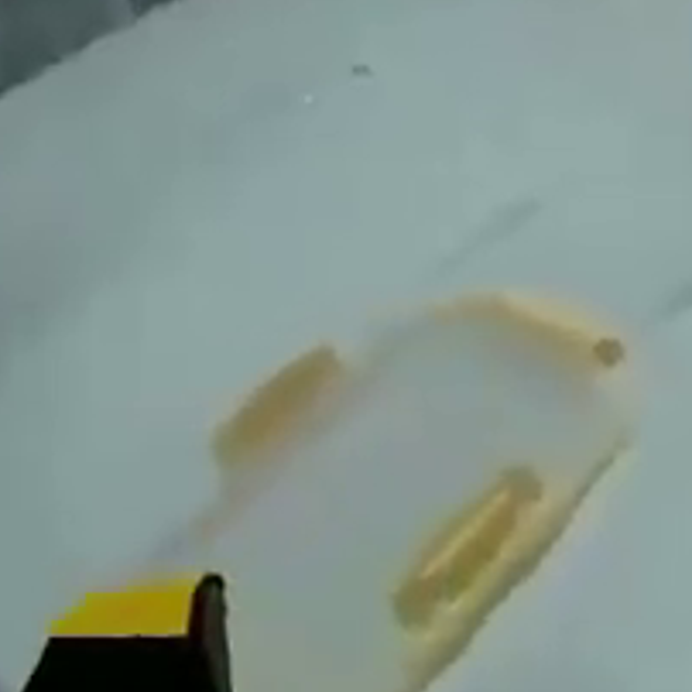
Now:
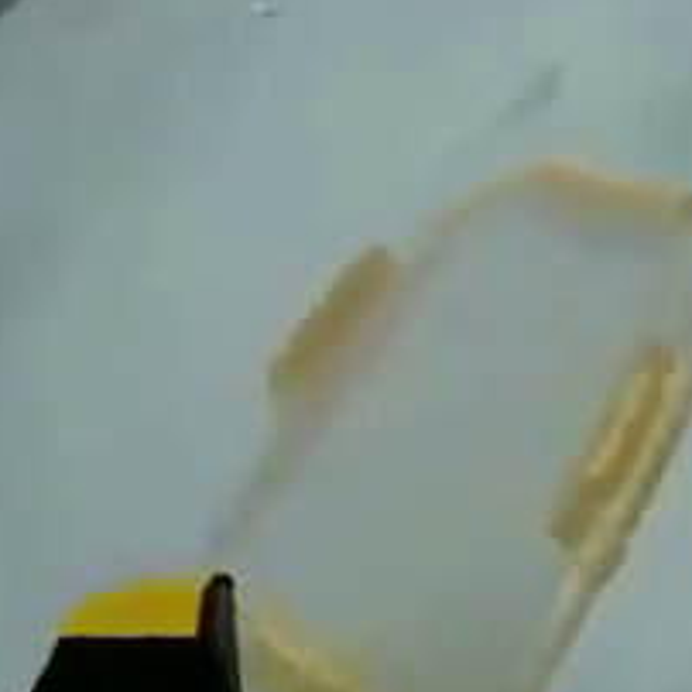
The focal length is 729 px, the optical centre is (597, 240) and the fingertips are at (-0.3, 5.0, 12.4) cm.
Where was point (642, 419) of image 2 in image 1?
[490, 538]
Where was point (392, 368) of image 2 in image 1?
[322, 452]
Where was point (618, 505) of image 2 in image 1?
[461, 602]
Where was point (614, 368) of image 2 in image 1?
[483, 488]
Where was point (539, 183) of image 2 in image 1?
[483, 312]
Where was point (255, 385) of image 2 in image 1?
[204, 444]
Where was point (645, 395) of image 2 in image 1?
[495, 518]
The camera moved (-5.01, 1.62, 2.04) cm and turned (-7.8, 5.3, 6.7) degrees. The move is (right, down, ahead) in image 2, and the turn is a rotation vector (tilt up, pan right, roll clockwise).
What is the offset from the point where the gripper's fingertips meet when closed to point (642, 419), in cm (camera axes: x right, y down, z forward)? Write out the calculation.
Match in image 1: (490, 538)
Lens distortion: noticeable, but triangulation still works here
Corrected for the turn = (490, 538) rotated by (7.8, -5.3, -6.7) degrees = (456, 445)
Shift in x = 456 - 642 = -186 px
Pixels from centre = 456 - 597 = -141 px
Depth = (focal length * move right - pixels from centre * move ahead) / shift = (729 * (-5.01) - (-141) * 2.04) / (-186) = (-3652.29 - (-287.64)) / (-186) = -3364.65 / (-186) = 18.1 cm
Right of the camera = (x - centre x) * depth / focal length = (642 - 597) * 18.1 / 729 = 1.1 cm
Down from the camera = (y - centre y) * depth / focal length = (419 - 240) * 18.1 / 729 = 4.4 cm
Offset = (right, down, depth) - fingertips = (1.1, 4.4, 18.1) - (-0.3, 5.0, 12.4) = (1.4, -0.6, 5.7) cm
Is that point where the fingertips would close? no
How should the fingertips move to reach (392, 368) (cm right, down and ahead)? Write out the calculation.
Match in image 1: (322, 452)
Lens distortion: too large to triangulate
Estimated depth ≈ 22.8 cm
Right of the camera ≈ -6.7 cm
Down from the camera ≈ 4.2 cm
Offset = (right, down, depth) - fingertips = (-6.7, 4.2, 22.8) - (-0.3, 5.0, 12.4) = (-6.4, -0.8, 10.4) cm
Is that point where the fingertips would close? no
